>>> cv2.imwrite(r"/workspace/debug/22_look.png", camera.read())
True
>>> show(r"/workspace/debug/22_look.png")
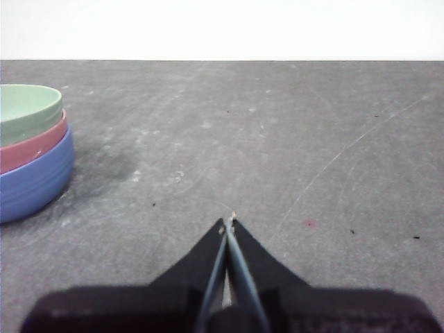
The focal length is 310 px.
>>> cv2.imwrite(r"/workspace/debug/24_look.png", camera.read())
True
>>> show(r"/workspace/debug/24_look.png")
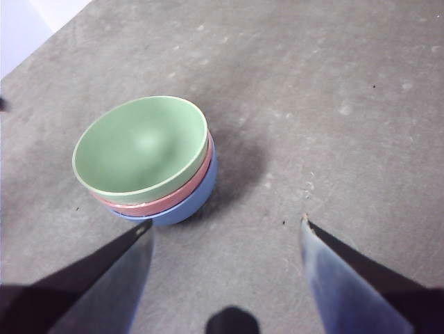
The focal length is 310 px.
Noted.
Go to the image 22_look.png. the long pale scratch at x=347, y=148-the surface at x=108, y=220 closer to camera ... The surface at x=108, y=220
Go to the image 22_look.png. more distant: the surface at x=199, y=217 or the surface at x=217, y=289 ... The surface at x=199, y=217
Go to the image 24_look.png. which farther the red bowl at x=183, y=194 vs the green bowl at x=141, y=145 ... The green bowl
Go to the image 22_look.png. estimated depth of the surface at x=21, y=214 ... 302 millimeters
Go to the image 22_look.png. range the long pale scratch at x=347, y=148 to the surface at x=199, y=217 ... 213 millimeters
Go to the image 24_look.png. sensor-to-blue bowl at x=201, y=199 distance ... 365 millimeters
